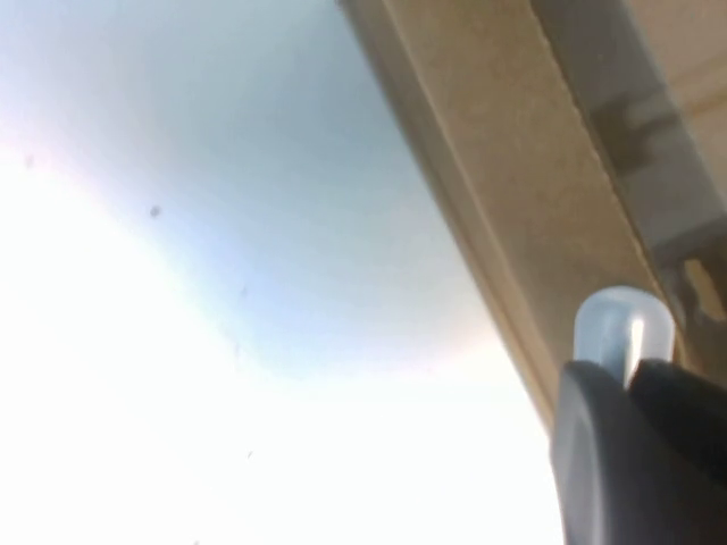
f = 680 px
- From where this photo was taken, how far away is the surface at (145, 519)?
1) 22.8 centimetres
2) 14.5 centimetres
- 1)
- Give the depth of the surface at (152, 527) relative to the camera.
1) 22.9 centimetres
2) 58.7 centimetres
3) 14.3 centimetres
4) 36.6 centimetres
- 1)
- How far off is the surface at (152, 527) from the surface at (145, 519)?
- 0.4 centimetres
